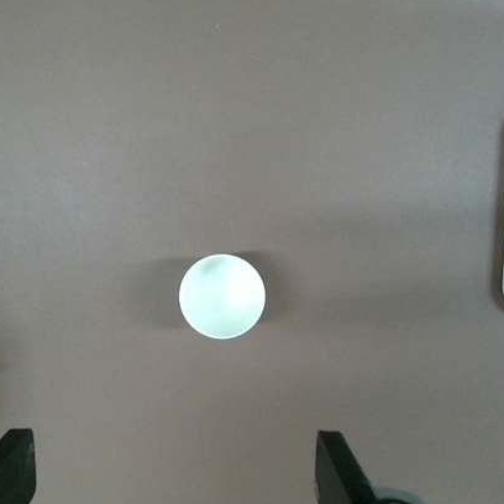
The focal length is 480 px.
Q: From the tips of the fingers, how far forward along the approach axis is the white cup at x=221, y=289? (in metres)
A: 0.272 metres
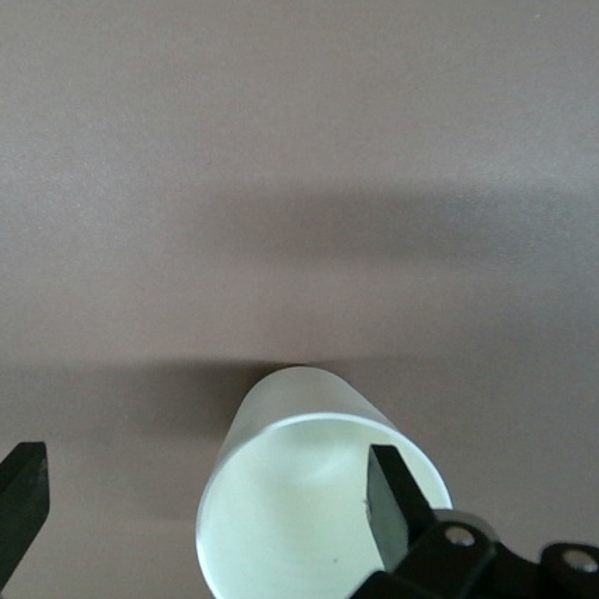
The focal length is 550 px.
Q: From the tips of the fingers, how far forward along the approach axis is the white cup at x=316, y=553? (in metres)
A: 0.035 metres
